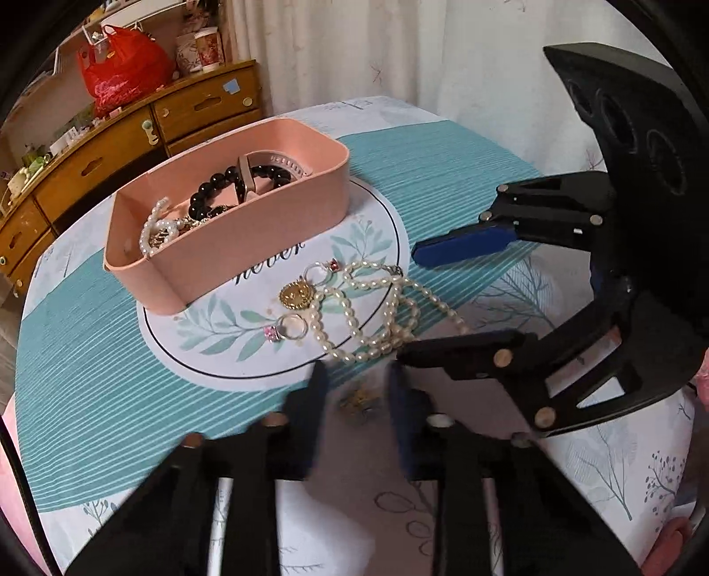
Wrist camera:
In normalised coordinates running from -1 at the right edge to +1 at the left edge, is the wooden dresser at pixel <200, 107>'s horizontal coordinate positive or negative?
Answer: Positive
Assuming identical actual sizes, which would cover more pixels: the wooden dresser at pixel <200, 107> or the gold medallion at pixel <296, 294>?
Answer: The gold medallion
Which of the wooden dresser at pixel <200, 107> or the gold medallion at pixel <296, 294> sits with a smaller gap to the image's lower border?
Answer: The gold medallion
Switching sharp focus from the gold medallion at pixel <296, 294> to the wooden dresser at pixel <200, 107>, should the focus distance move nearer or farther?
Answer: Farther
